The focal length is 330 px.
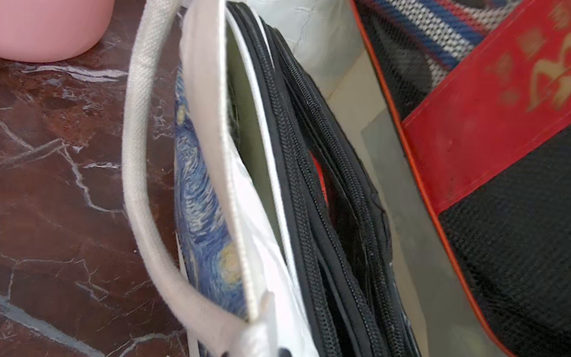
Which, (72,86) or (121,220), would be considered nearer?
(121,220)

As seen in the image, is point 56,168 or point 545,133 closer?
point 545,133

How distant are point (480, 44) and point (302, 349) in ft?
0.583

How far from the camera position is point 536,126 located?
164 millimetres

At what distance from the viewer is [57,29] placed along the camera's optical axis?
279 mm

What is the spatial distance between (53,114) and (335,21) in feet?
0.873

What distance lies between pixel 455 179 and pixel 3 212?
0.311 metres

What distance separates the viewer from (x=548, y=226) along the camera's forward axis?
6.32 inches

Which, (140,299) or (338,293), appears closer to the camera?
(338,293)

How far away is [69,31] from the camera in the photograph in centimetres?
28.9

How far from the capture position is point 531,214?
0.166 metres

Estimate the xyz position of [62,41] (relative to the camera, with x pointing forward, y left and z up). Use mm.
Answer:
(294, 210, 120)

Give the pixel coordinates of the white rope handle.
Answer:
[142, 142]

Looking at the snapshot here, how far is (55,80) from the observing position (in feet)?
1.015

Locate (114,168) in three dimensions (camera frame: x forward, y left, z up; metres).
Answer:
(0.298, 0.161, 0.009)

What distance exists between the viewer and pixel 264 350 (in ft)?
0.239

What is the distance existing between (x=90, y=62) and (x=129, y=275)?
0.738ft

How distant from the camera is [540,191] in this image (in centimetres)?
16.2
